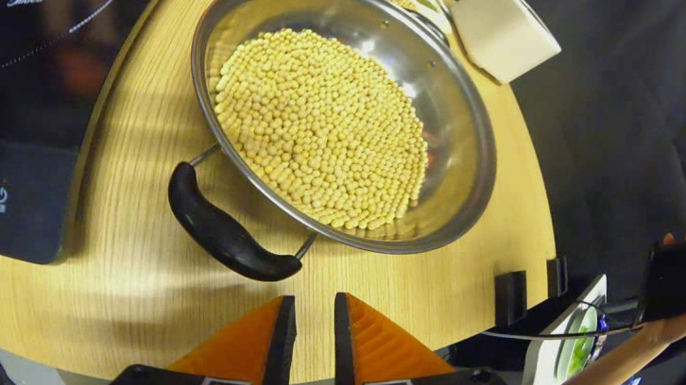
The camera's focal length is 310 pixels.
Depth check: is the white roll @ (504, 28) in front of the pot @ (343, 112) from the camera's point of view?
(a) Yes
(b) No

(b)

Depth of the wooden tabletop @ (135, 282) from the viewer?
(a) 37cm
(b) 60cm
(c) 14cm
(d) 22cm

(c)

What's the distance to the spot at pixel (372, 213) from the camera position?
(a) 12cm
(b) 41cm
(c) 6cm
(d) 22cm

(d)

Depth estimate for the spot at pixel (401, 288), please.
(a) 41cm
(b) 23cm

(b)

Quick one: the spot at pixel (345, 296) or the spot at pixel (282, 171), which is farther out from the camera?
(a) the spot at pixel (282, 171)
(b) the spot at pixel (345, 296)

(a)

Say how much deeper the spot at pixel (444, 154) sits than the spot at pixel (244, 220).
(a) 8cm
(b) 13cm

(a)

